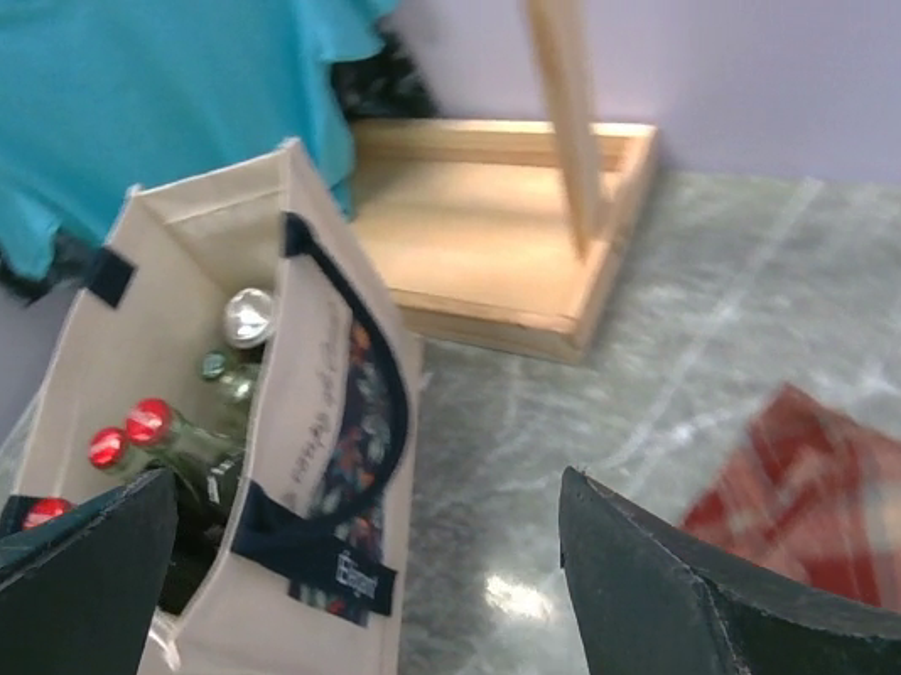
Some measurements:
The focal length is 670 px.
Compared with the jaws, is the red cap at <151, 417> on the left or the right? Easy: left.
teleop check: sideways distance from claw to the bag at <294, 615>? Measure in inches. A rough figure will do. That's 2 inches to the left.
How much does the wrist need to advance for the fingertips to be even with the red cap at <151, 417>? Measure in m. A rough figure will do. Something like 0.13 meters.
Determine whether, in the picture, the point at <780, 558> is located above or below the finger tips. In the picture, the point at <780, 558> is below the finger tips.
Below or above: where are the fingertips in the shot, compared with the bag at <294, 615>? In the shot, the fingertips are above the bag at <294, 615>.
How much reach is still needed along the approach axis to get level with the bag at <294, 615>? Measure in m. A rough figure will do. Still 0.07 meters.
